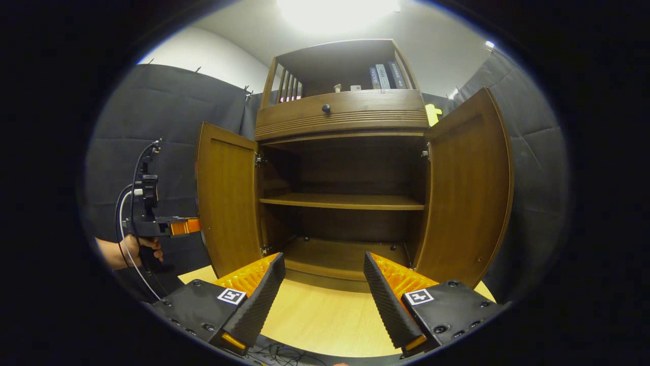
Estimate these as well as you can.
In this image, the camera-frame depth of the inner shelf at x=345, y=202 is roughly 0.489 m.
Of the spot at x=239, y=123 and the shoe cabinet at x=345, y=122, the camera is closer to the shoe cabinet at x=345, y=122.
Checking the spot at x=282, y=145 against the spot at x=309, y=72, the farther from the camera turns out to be the spot at x=309, y=72.
